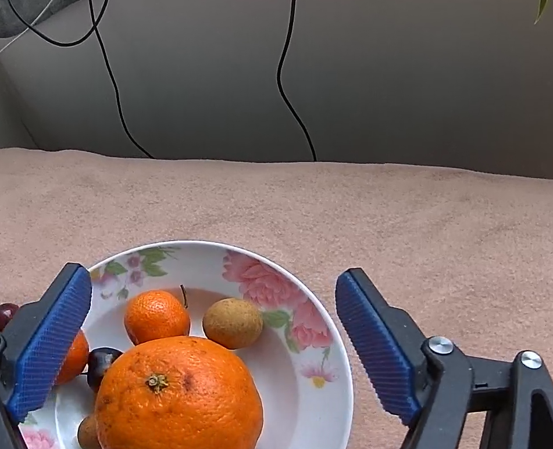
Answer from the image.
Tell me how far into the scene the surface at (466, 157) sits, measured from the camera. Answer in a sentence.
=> From the viewpoint of this photo, the surface at (466, 157) is 15.6 inches away.
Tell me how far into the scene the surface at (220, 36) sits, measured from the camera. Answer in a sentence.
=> From the viewpoint of this photo, the surface at (220, 36) is 13.2 inches away.
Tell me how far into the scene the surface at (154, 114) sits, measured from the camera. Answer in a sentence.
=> From the viewpoint of this photo, the surface at (154, 114) is 16.8 inches away.
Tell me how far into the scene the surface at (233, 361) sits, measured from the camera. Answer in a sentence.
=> From the viewpoint of this photo, the surface at (233, 361) is 5.7 inches away.
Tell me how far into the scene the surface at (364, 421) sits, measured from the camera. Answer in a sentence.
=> From the viewpoint of this photo, the surface at (364, 421) is 6.3 inches away.
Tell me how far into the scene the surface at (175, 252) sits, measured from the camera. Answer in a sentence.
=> From the viewpoint of this photo, the surface at (175, 252) is 8.0 inches away.
